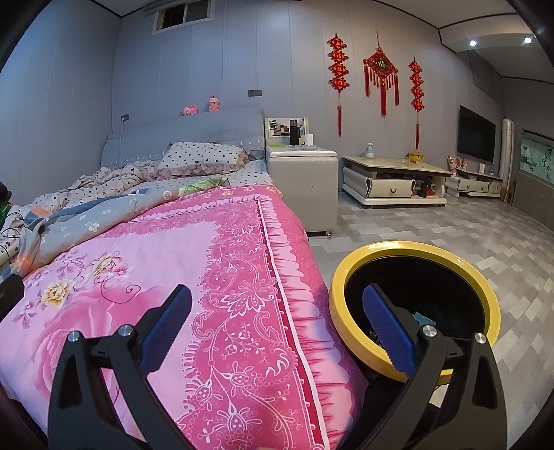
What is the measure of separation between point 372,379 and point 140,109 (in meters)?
3.038

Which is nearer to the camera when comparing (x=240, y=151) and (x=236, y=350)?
(x=236, y=350)

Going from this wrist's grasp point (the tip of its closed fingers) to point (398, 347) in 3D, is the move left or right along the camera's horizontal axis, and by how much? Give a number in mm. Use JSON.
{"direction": "right", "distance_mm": 48}

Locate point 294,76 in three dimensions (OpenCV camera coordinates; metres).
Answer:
(0.185, -1.720, 2.024)

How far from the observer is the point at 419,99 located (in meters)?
2.150

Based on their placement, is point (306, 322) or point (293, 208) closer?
point (306, 322)

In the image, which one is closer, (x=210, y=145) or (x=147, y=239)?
(x=147, y=239)

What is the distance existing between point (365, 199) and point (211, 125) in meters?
1.746

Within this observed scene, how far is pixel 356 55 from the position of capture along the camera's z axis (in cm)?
191.0

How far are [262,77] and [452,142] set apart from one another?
309.8cm

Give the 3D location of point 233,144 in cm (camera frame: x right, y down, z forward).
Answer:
(-43.0, -78.6, 193.9)

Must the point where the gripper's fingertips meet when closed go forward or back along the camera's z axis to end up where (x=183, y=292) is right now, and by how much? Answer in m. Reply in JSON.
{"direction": "back", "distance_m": 0.032}

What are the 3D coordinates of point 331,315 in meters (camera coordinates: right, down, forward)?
(0.064, 0.108, 0.234)

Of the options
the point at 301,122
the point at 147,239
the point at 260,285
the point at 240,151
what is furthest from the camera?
the point at 301,122

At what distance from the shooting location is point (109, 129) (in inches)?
76.21

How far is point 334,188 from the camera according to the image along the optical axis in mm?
1399

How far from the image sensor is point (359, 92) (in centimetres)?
213.1

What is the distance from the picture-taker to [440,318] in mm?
291

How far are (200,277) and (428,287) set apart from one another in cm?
42.0

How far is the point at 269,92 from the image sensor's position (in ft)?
6.868

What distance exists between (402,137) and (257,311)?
3.049 meters

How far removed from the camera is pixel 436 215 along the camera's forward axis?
72.65 inches

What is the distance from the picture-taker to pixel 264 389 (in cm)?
15.3

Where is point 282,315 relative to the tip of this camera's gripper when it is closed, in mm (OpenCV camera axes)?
(5, 78, 124)

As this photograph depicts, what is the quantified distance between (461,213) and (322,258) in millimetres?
2131

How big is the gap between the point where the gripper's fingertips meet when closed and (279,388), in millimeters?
119

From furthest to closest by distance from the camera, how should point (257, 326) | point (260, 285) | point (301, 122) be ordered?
point (301, 122) → point (260, 285) → point (257, 326)
